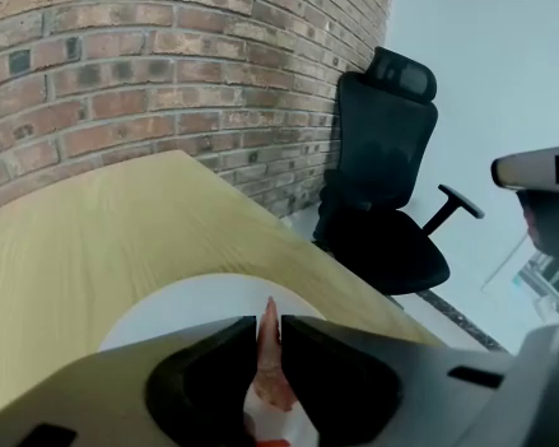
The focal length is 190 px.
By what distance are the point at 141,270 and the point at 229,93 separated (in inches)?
18.37

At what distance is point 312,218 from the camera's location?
1038mm

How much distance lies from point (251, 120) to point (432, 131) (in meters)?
0.86

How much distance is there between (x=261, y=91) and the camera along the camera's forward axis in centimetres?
47.8

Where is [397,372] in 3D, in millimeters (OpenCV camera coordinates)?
(35, 43, 43)

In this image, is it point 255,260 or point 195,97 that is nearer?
point 255,260

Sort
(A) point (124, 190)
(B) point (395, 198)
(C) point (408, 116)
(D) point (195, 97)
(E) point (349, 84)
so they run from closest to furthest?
(A) point (124, 190)
(D) point (195, 97)
(E) point (349, 84)
(C) point (408, 116)
(B) point (395, 198)

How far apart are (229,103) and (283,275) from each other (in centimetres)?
46.9

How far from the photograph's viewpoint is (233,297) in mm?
129

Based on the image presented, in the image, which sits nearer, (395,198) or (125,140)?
(125,140)

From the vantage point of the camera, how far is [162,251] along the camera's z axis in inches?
6.40

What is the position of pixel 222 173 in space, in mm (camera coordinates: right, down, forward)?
(-170, -149, 545)

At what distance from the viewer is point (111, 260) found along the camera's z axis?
0.14 m

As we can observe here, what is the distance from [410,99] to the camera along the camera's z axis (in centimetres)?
68.9

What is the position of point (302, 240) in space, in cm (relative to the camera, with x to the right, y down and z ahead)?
(2.4, 1.8, 20.3)

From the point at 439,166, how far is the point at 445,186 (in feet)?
0.57

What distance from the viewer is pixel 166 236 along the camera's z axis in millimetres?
180

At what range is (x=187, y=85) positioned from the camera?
34.3 centimetres

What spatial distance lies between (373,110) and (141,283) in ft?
3.06

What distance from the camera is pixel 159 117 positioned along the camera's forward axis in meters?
0.34

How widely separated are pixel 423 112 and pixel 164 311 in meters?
1.10

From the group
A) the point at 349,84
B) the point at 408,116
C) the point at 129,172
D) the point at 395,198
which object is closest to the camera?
the point at 129,172

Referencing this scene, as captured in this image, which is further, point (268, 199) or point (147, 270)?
point (268, 199)
